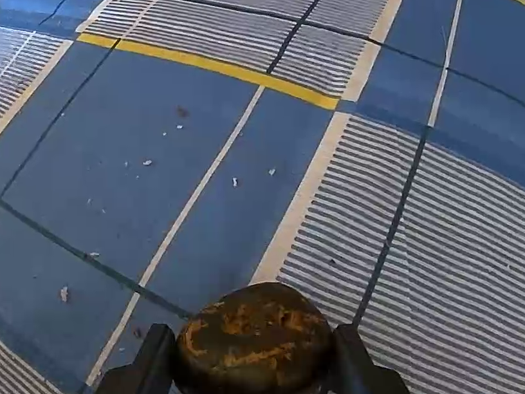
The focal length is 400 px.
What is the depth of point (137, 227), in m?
0.155
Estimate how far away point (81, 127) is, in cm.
18.1
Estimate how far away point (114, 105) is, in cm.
18.3
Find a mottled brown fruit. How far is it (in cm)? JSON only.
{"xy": [254, 351], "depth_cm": 10.1}
